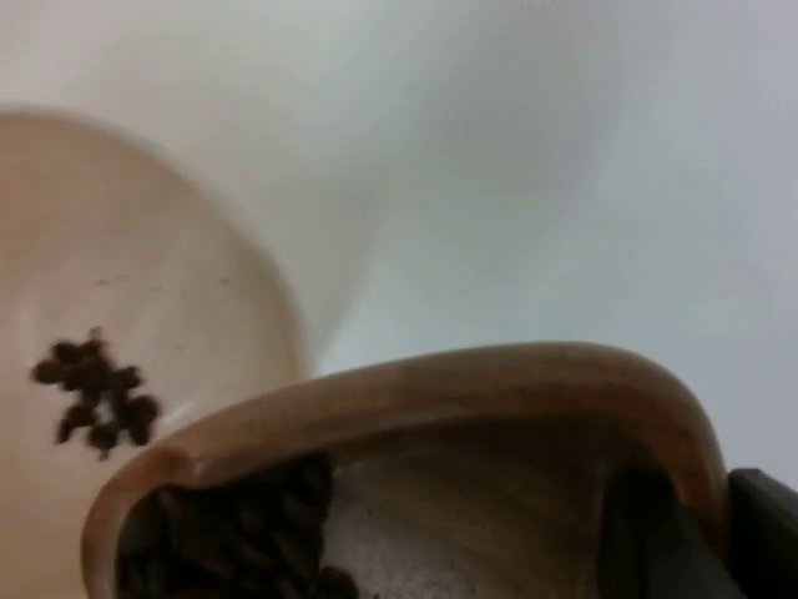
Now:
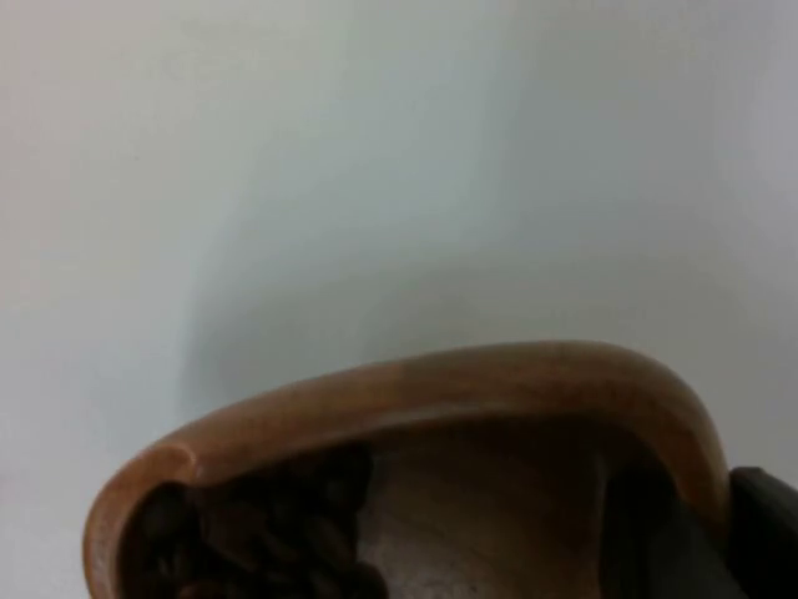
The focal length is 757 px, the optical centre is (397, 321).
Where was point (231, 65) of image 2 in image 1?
[769, 286]
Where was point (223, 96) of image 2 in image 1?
[759, 302]
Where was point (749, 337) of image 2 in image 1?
out of view
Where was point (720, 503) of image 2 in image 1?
on the gripper
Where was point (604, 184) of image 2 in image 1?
out of view
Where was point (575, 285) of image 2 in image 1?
out of view
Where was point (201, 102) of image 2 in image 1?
[745, 301]
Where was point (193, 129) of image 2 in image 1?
[736, 314]
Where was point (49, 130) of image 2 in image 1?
[654, 288]
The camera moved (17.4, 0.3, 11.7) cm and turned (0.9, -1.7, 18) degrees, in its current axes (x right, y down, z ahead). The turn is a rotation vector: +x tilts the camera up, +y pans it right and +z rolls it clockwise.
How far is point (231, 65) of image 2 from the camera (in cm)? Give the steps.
In image 1: (769, 286)
Lens distortion: small
Without the rotation = (769, 286) rotated by (-0.9, 1.7, -18) degrees = (769, 179)
Shift in x = 769 - 231 = 538 px
Pixels from centre = 769 - 397 = 372 px
Depth = (focal length * move right - pixels from centre * move ahead) / shift = (757 * 17.4 - 372 * 11.7) / 538 = (13171.8 - 4352.4) / 538 = 8819.4 / 538 = 16.4 cm
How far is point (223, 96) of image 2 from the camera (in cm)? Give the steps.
In image 1: (759, 302)
Lens distortion: small
Without the rotation = (759, 302) rotated by (-0.9, 1.7, -18) degrees = (764, 198)
Shift in x = 764 - 223 = 541 px
Pixels from centre = 764 - 397 = 367 px
Depth = (focal length * move right - pixels from centre * move ahead) / shift = (757 * 17.4 - 367 * 11.7) / 541 = (13171.8 - 4293.9) / 541 = 8877.9 / 541 = 16.4 cm
